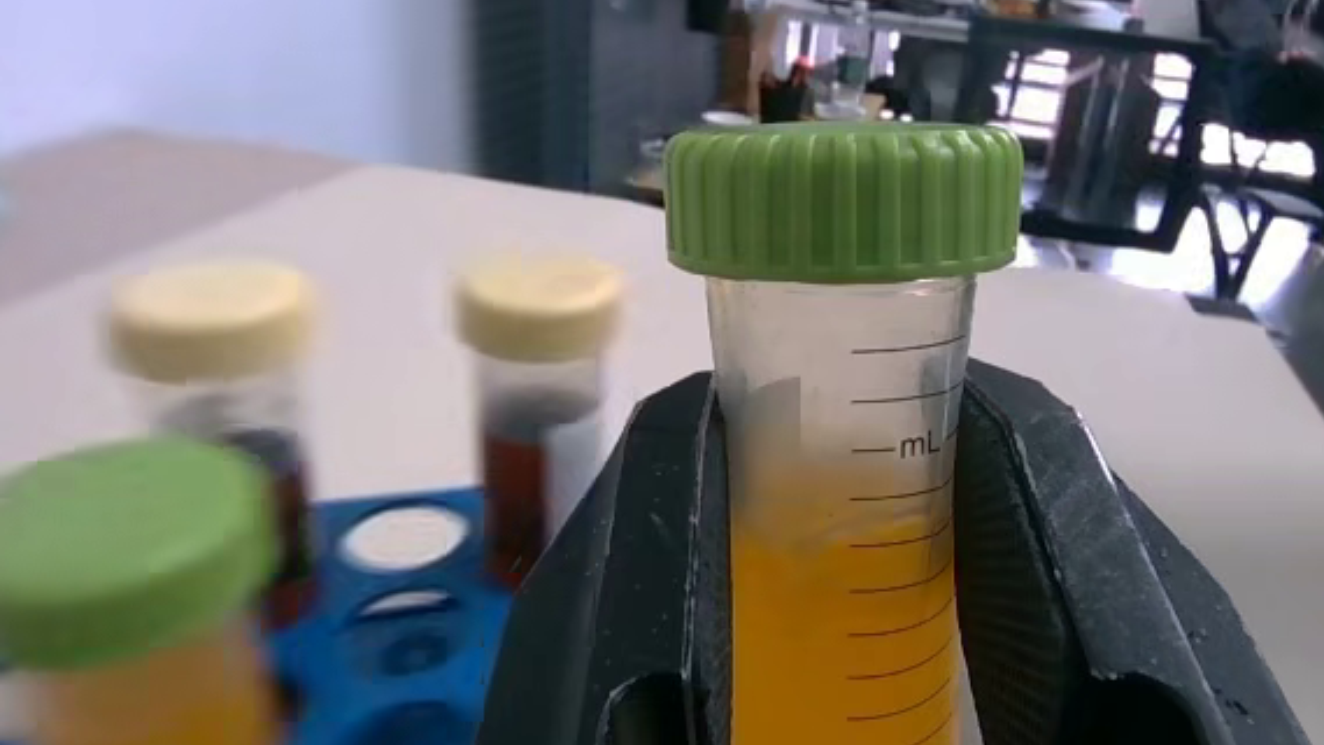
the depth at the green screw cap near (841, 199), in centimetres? Roughly 7.2 centimetres from the viewpoint.
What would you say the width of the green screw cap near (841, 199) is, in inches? The green screw cap near (841, 199): about 0.5 inches.
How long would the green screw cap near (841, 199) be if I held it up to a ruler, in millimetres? Maybe 31 millimetres.
